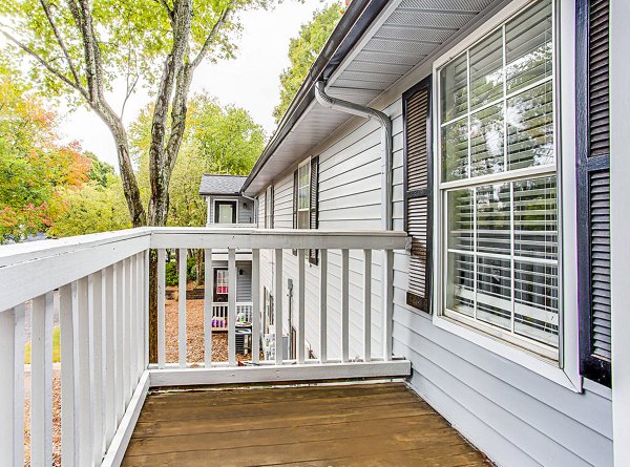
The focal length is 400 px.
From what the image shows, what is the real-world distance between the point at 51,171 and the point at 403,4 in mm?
16029

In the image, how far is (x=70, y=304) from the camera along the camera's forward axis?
1.19 m

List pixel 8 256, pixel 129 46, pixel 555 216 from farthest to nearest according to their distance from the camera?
pixel 129 46
pixel 555 216
pixel 8 256

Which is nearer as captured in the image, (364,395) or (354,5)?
(354,5)

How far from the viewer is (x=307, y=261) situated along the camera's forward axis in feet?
23.9

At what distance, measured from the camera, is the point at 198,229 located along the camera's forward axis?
260 cm

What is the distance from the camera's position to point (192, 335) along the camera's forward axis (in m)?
14.6

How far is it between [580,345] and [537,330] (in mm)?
330

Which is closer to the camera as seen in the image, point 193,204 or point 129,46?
point 129,46

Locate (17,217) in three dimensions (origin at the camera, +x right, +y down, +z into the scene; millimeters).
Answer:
(-8877, -470, 12070)

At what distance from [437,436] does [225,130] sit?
29.6m

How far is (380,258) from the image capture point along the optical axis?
371cm

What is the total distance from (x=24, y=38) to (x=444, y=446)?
10.3 m

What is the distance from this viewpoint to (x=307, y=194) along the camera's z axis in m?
7.24

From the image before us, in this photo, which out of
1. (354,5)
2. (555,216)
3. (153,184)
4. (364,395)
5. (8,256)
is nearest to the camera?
(8,256)

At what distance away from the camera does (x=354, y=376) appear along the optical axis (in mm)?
2779

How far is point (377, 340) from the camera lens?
3.74 m

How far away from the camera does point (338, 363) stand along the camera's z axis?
9.12ft

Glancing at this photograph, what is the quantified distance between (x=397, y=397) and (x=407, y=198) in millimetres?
1340

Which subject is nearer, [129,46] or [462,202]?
[462,202]

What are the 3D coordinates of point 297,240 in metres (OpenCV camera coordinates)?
(-0.12, 0.05, 2.78)

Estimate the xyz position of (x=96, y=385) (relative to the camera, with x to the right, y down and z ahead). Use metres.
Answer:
(-0.79, 0.55, 1.46)

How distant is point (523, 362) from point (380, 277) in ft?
6.41
